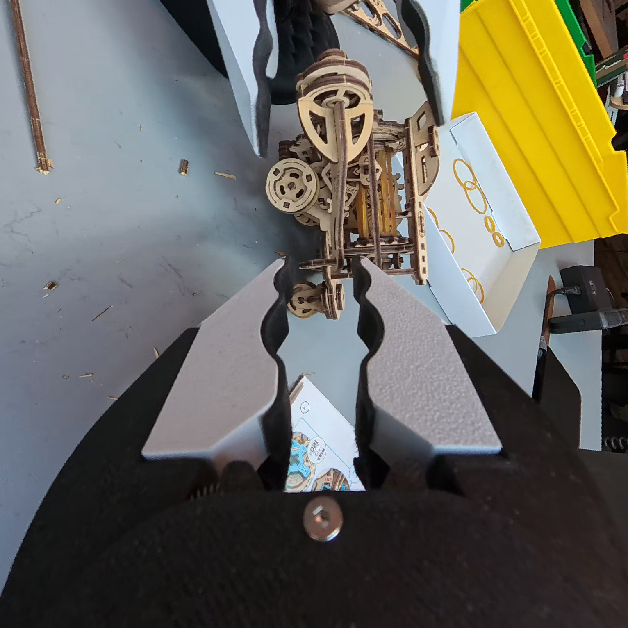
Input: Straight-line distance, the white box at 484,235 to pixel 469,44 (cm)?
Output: Looks like 18.9 cm.
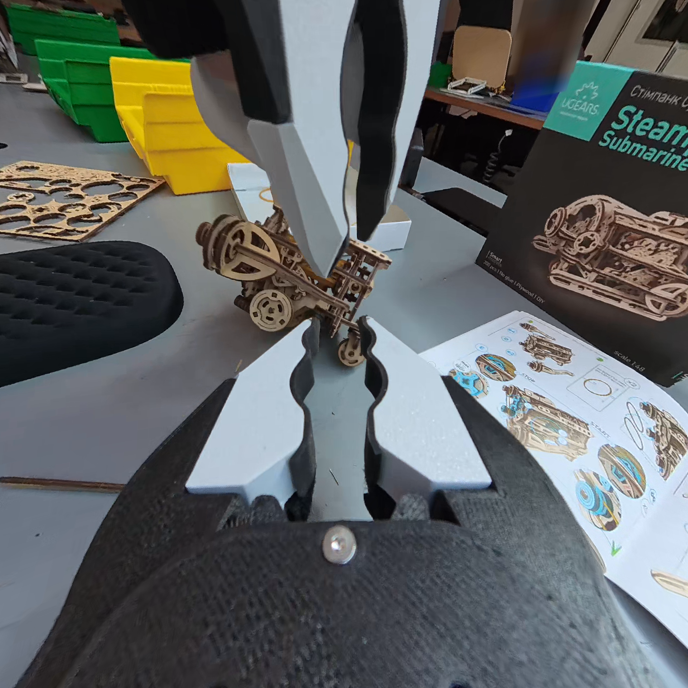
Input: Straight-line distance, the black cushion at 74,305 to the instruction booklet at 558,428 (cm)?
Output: Looks like 33.1 cm.
